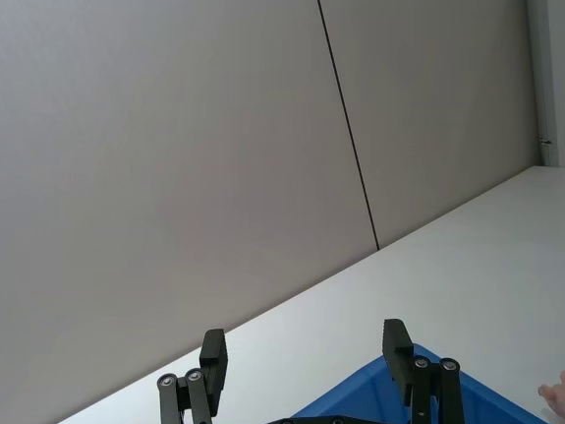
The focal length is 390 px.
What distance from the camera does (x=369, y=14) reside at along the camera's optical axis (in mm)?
570

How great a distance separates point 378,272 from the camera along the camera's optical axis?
0.585m

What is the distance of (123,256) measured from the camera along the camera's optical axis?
46.7 centimetres

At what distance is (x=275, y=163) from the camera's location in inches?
21.37

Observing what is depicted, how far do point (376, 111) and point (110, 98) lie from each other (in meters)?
0.384

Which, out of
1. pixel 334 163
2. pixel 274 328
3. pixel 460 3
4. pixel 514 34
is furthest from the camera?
pixel 514 34

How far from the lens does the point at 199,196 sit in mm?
500

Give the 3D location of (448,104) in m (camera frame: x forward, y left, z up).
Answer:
(0.670, -0.290, 0.187)

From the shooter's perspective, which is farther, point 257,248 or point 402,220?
point 402,220

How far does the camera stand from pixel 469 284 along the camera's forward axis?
0.497m

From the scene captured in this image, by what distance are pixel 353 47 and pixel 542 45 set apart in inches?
15.99

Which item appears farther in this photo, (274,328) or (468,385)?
(274,328)

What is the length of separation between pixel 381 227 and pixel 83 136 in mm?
460

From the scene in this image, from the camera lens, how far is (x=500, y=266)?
20.27 inches

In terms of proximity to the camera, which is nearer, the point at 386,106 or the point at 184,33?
the point at 184,33

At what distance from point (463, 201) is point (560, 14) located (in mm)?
361

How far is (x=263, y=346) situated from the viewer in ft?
1.609

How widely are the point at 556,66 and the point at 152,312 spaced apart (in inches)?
31.60

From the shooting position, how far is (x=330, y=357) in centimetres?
44.3

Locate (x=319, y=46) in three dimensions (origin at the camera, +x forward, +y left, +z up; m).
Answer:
(0.544, -0.053, 0.234)

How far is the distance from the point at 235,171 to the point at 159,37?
0.184m

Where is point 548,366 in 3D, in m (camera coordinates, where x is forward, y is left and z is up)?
(0.347, -0.240, -0.139)

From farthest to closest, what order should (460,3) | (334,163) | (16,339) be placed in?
1. (460,3)
2. (334,163)
3. (16,339)
